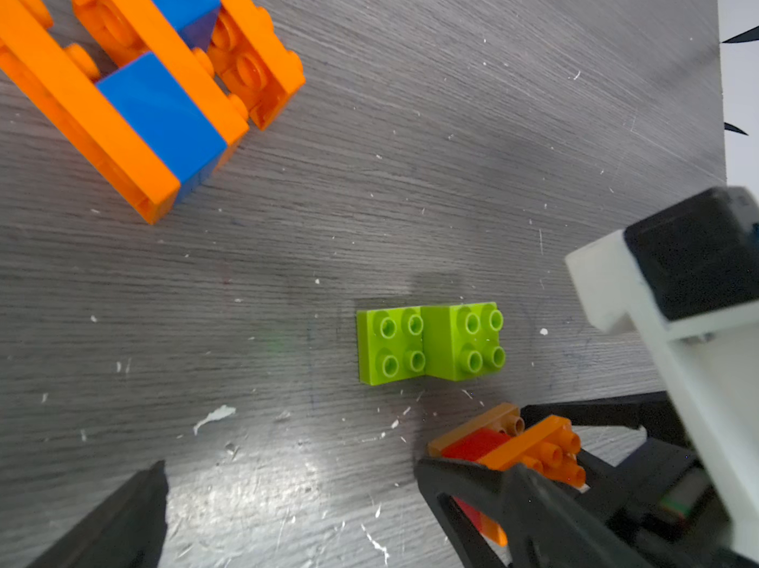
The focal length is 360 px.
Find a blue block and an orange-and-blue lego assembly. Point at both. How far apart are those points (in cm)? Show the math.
Blue block: at (140, 87), depth ≈ 10.4 cm
Orange-and-blue lego assembly: at (154, 124), depth ≈ 10.5 cm
Gap in the image plane ≈ 1.0 cm
Depth gap = 10.5 - 10.4 = 0.1 cm
Total distance = sqrt(gap in the image plane^2 + depth gap^2) = sqrt(1.0^2 + 0.1^2) = 1.0 cm
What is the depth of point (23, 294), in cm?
11.3
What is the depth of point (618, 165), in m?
0.31
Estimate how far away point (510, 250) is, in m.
0.23
